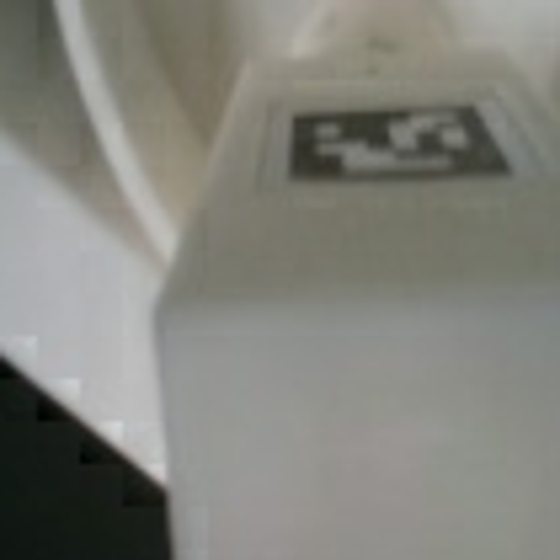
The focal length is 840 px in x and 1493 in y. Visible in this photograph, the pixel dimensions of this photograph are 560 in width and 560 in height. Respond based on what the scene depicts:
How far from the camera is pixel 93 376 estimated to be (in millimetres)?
135

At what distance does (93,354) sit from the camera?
0.134 meters

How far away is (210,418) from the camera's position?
6.3cm

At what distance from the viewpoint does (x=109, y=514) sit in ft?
0.590

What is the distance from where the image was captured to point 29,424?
0.174m

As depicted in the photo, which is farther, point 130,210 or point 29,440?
point 29,440

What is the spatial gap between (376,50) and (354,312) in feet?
0.251

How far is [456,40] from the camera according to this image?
0.445 ft

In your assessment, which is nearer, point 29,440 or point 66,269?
point 66,269

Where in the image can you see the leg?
(408,488)

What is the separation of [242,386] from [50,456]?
12.3cm

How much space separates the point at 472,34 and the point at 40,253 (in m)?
0.070

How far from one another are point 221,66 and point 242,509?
0.081 meters

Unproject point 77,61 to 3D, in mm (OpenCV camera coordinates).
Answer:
(-28, -17, 121)

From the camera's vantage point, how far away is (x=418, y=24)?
134mm

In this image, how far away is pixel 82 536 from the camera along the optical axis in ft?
0.596

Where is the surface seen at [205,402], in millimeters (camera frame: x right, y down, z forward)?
(-5, 5, 62)
